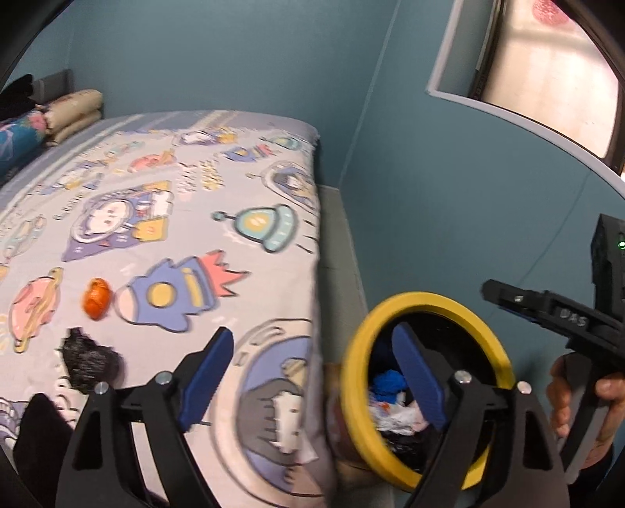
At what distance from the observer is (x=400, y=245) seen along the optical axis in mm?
780

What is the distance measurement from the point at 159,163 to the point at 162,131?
1.527ft

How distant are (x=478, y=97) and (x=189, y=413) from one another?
1034 millimetres

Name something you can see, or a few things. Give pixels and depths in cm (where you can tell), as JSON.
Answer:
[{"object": "small orange wrapper", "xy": [97, 299]}, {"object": "bed", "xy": [164, 219], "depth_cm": 40.9}, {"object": "window", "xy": [547, 70]}]

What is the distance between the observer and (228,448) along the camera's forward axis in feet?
0.588

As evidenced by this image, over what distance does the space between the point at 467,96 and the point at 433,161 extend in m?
0.386

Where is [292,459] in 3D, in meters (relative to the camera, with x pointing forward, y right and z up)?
(0.187, -0.021, -0.199)

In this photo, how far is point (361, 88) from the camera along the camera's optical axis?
123.2 centimetres

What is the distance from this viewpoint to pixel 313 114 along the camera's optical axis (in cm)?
137.1

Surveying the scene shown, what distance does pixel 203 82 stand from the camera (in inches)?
44.70

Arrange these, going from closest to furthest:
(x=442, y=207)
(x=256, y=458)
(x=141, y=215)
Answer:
(x=256, y=458) < (x=141, y=215) < (x=442, y=207)

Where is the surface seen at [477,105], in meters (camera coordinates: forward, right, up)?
(0.398, 0.419, 0.407)

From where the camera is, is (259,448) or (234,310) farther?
(234,310)

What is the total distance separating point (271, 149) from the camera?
77.5 centimetres

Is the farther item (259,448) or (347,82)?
(347,82)

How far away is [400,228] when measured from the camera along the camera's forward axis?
79.7 cm

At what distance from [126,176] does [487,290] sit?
0.806 metres

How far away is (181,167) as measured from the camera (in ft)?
1.865
